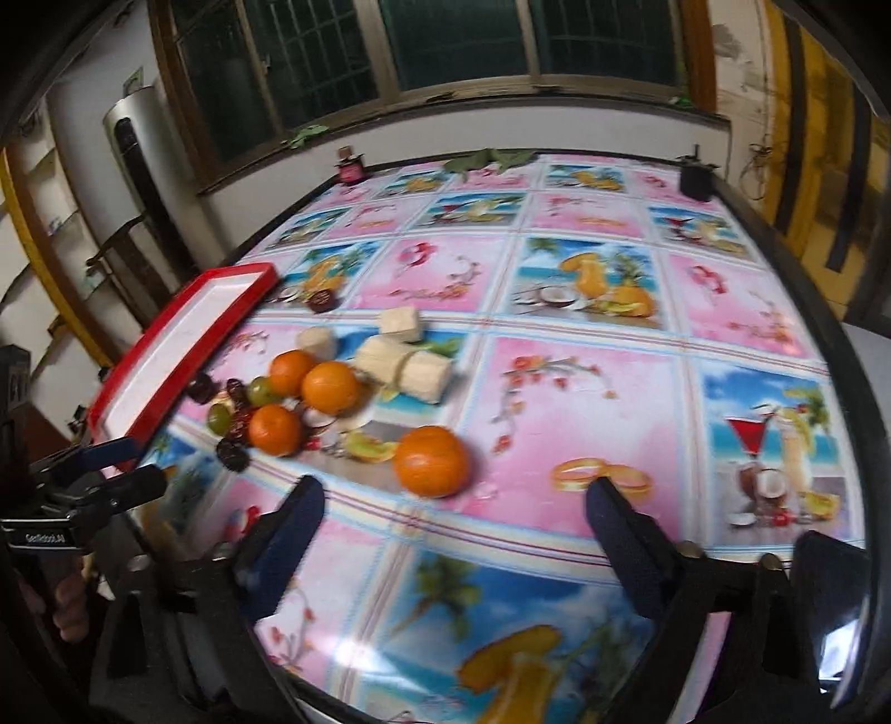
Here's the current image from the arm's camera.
If the tangerine located at [273, 431] were picked up and set down right beside the small dark red bottle located at [351, 169], would it have moved mostly away from the camera or toward the camera?

away from the camera

Of the tangerine located at [273, 431] and the orange located at [431, 461], how many sit further right in the photo than the orange located at [431, 461]: none or one?

none

Starting at the tangerine located at [273, 431] in the picture, which direction, right or left, leads horizontally to the orange located at [431, 461]?

right

